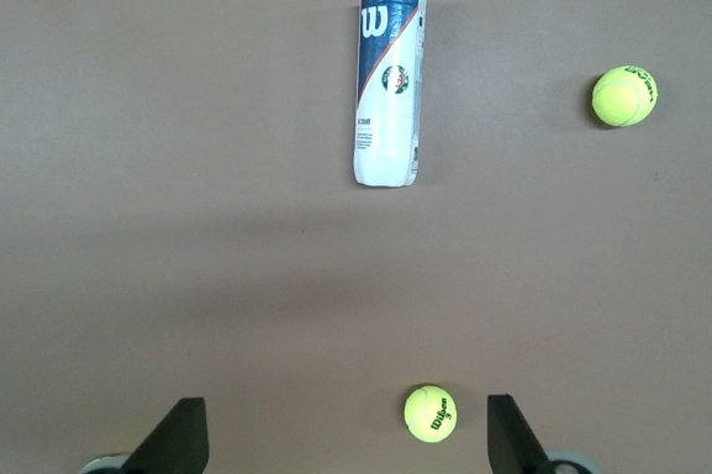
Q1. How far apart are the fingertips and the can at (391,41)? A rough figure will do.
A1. ~42 cm

